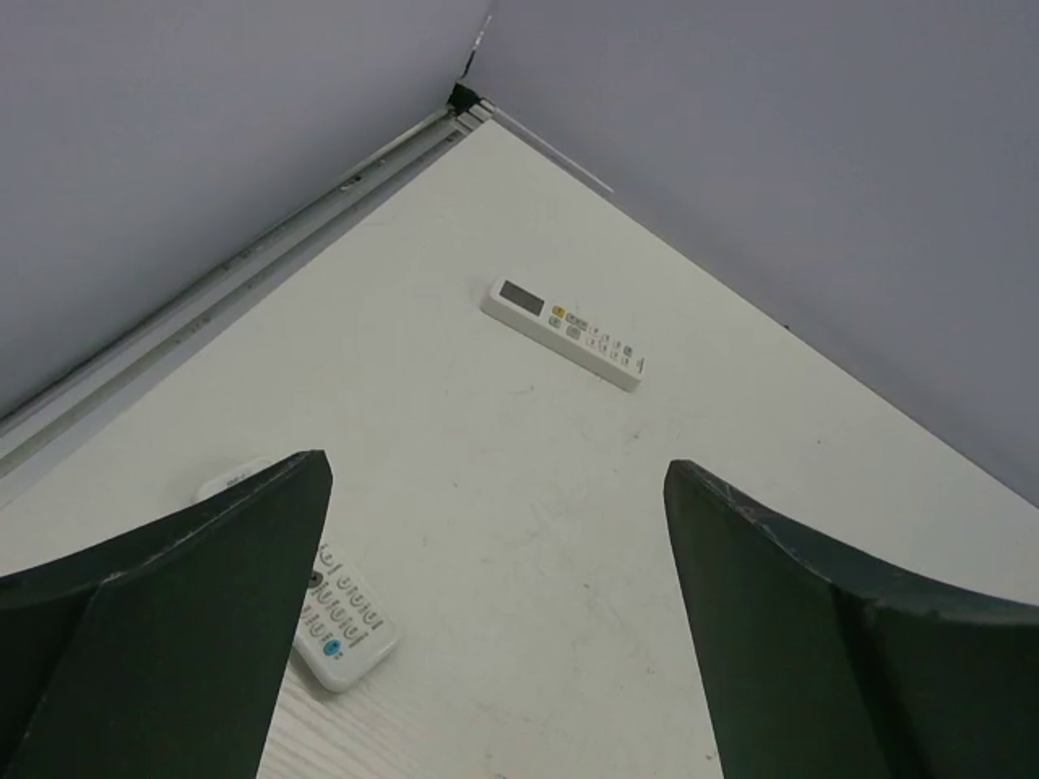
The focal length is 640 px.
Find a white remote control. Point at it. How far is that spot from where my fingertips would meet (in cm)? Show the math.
Where the fingertips would meet: pixel (494, 470), depth: about 14.9 cm
White remote control: pixel (557, 328), depth: about 52.5 cm
Ahead = object depth - fingertip depth = 52.5 - 14.9 = 37.6 cm
Right of the fingertips: about 3.9 cm
Down from the fingertips: about -7.3 cm
Straight-line distance = sqrt(ahead^2 + right^2 + down^2) = sqrt(37.6^2 + 3.9^2 + (-7.3)^2) = 38.5 cm
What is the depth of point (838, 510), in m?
0.577
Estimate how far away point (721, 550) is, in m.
0.109
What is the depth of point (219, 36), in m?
0.337
